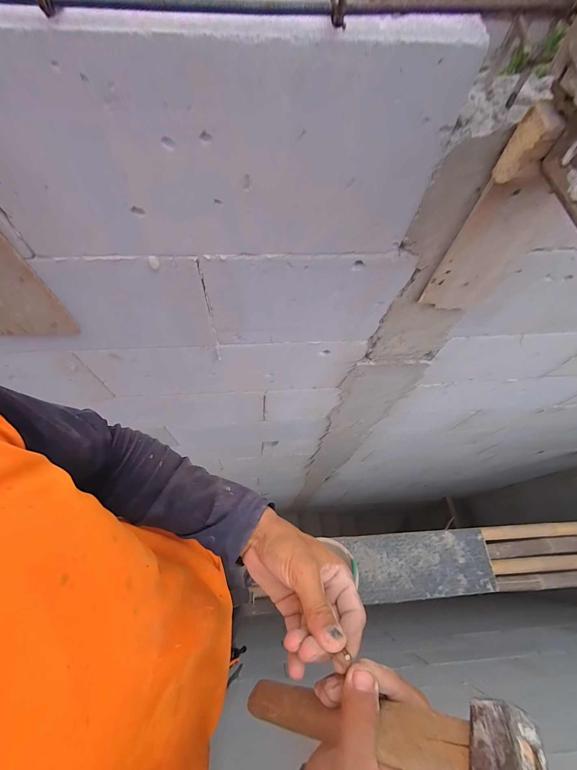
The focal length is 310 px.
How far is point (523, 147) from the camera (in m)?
0.29
